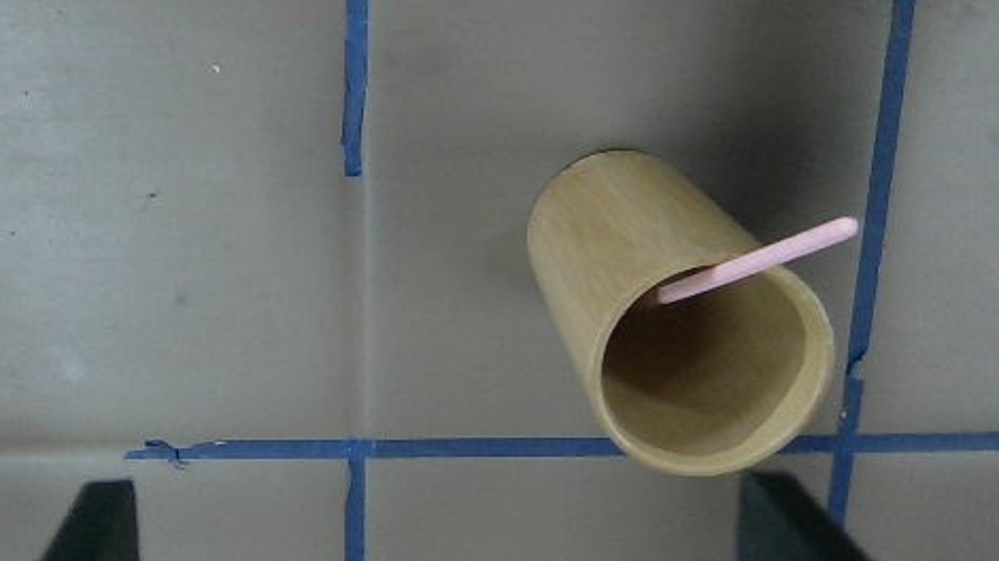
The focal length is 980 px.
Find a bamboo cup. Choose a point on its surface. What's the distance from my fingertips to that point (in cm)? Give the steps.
Where the fingertips would meet: pixel (434, 505), depth ≈ 16.0 cm
Bamboo cup: pixel (702, 385), depth ≈ 38.3 cm
Forward = object depth - fingertip depth = 38.3 - 16.0 = 22.3 cm
Right of the fingertips ≈ 12.0 cm
Down from the fingertips ≈ 3.7 cm
Total distance = sqrt(forward^2 + right^2 + down^2) = sqrt(22.3^2 + 12.0^2 + 3.7^2) = 25.6 cm
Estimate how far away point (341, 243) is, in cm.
45.4
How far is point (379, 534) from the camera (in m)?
0.491
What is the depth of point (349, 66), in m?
0.434
